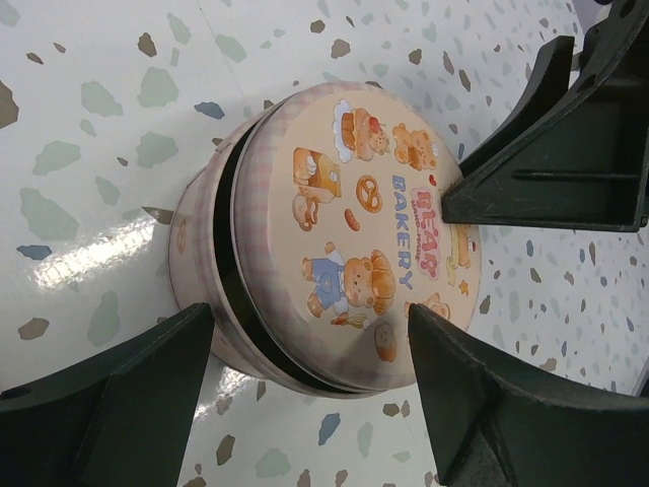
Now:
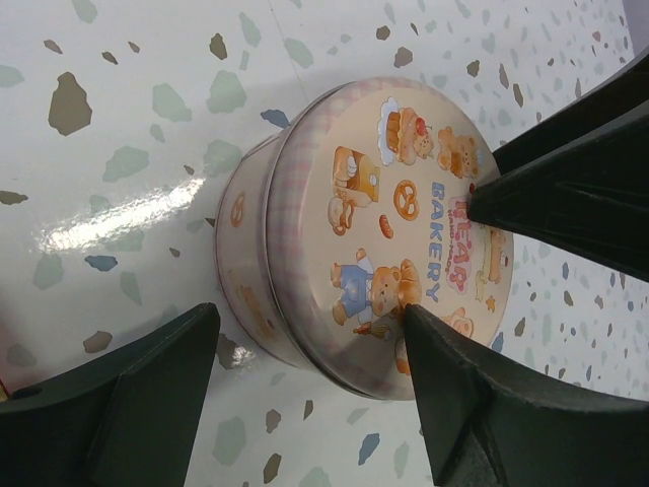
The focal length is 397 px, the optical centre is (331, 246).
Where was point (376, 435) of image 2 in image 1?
[336, 415]
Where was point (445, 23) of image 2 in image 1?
[382, 15]
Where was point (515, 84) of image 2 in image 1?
[461, 70]
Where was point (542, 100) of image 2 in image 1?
[490, 85]
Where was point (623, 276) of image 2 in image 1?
[593, 252]
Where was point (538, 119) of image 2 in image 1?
[488, 102]
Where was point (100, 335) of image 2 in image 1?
[37, 321]
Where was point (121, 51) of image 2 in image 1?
[46, 52]
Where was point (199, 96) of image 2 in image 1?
[129, 92]
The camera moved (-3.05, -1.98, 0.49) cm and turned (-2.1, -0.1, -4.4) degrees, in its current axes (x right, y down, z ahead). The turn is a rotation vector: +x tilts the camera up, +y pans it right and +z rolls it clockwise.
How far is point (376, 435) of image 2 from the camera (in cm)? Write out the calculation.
In image 1: (336, 415)
Lens distortion: small
Corrected for the turn = (336, 415) rotated by (2.1, 0.1, 4.4) degrees = (324, 398)
Parallax in x = 324 − 376 = -52 px
Pixels from centre = 324 − 331 = -7 px
Depth = (focal length × move right − pixels from centre × move ahead) / parallax = (397 × (-3.05) − (-7) × 0.49) / (-52) = (-1210.85 − (-3.43)) / (-52) = -1207.42 / (-52) = 23.2 cm
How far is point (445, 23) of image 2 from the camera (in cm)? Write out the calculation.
In image 1: (382, 15)
Lens distortion: small
Corrected for the turn = (382, 15) rotated by (2.1, 0.1, 4.4) degrees = (402, 0)
Parallax in x = 402 − 445 = -43 px
Pixels from centre = 402 − 331 = 71 px
Depth = (focal length × move right − pixels from centre × move ahead) / parallax = (397 × (-3.05) − 71 × 0.49) / (-43) = (-1210.85 − 34.79) / (-43) = -1245.64 / (-43) = 29.0 cm
